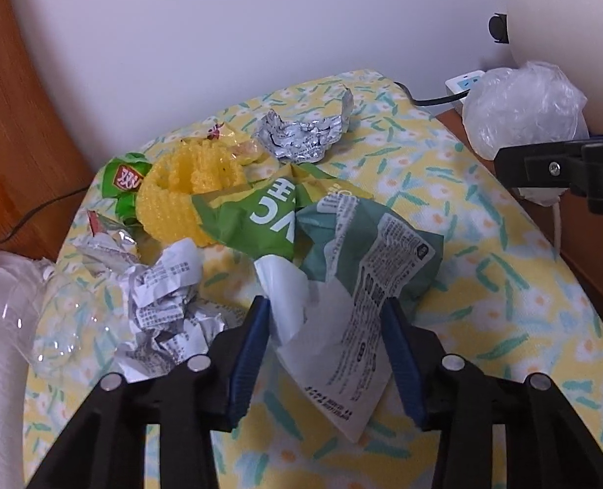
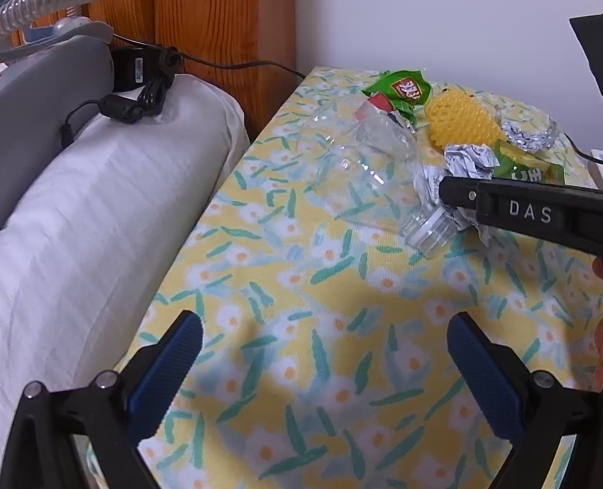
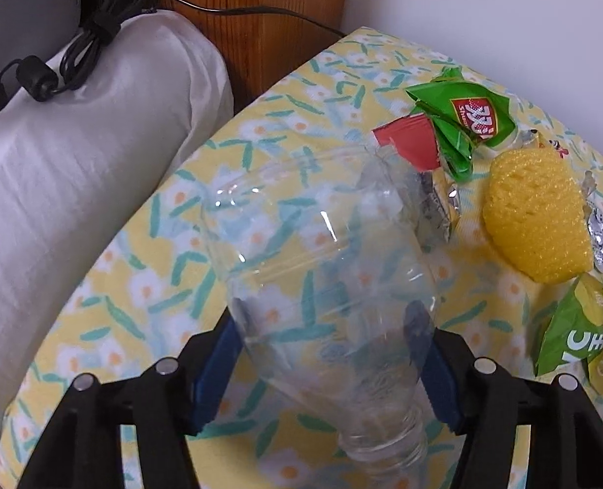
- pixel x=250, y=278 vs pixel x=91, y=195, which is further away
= pixel x=91, y=195
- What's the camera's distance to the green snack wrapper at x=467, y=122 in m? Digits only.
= 0.133
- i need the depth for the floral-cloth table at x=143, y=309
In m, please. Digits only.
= 0.121
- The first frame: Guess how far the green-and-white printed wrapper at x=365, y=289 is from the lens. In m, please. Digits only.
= 0.113
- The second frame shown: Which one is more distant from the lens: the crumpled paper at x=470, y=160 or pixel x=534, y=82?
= pixel x=534, y=82
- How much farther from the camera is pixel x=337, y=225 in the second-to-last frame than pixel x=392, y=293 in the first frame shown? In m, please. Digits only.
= 0.075
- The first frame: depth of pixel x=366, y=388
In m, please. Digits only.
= 0.108
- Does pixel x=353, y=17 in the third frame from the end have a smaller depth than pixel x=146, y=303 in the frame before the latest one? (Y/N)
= N.
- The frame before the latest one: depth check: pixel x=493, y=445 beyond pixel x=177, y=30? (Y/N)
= N.
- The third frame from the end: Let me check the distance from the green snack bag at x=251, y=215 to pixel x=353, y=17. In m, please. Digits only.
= 0.335
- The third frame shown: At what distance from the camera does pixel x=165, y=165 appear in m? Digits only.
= 0.179
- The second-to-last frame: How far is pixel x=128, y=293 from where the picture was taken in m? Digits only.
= 0.165
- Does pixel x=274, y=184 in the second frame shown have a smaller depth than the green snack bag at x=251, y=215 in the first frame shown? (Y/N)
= N.
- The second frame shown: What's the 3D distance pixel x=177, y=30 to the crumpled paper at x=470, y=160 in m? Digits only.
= 0.331
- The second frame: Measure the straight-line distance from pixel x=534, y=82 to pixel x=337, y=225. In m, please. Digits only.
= 0.443
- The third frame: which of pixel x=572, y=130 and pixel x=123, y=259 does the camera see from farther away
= pixel x=572, y=130
